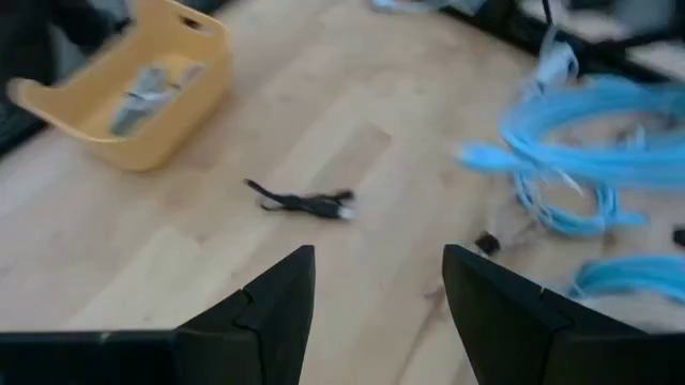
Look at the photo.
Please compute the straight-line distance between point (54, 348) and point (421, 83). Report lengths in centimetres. I'd say 52.3 cm.
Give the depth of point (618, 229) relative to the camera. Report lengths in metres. About 0.419 m.
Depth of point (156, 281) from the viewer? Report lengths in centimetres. I'd say 34.4 cm.
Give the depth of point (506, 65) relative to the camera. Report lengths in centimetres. Approximately 54.2 cm.
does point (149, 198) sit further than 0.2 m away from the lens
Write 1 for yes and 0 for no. 1
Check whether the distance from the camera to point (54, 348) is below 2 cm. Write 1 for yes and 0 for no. 0
